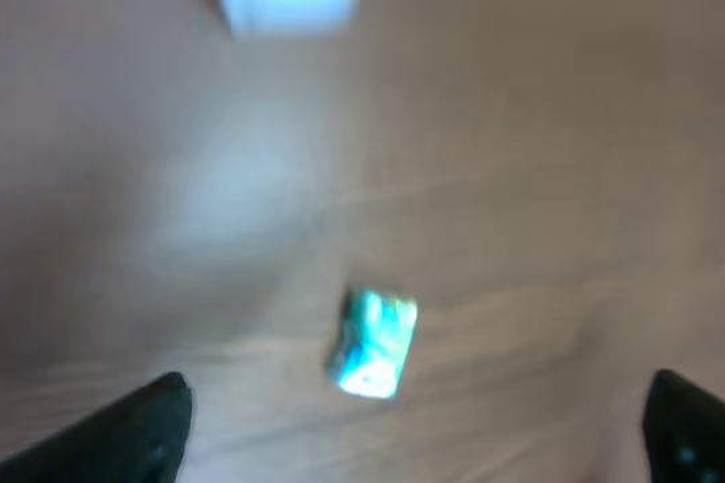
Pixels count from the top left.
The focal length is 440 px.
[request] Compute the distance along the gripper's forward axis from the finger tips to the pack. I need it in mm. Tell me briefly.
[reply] 182 mm or so.
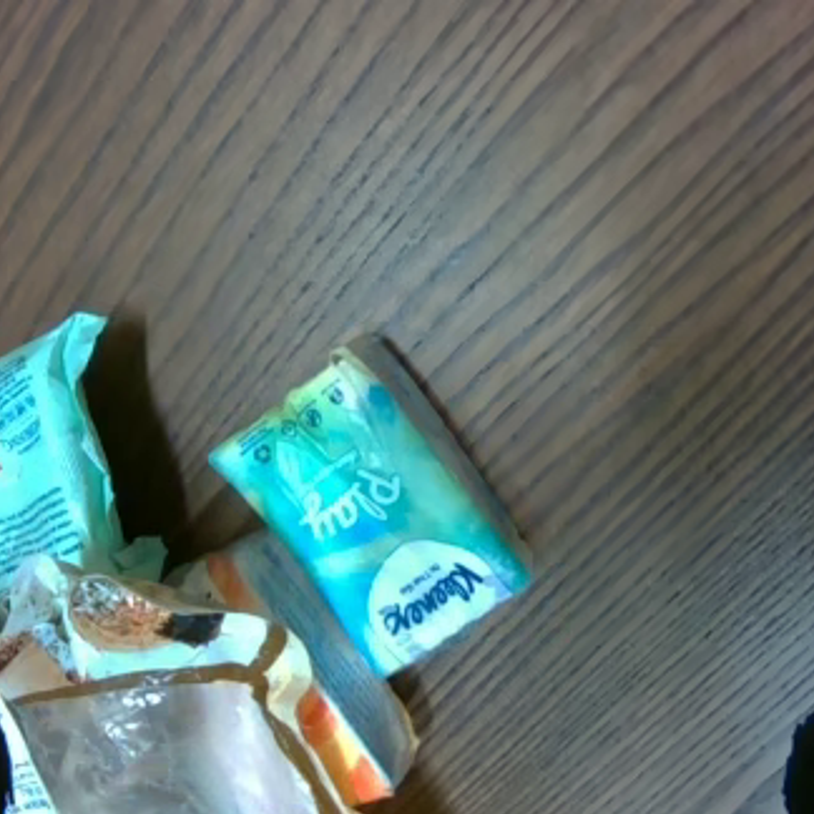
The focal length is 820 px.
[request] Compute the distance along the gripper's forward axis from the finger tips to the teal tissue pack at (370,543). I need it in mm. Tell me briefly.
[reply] 100 mm or so.
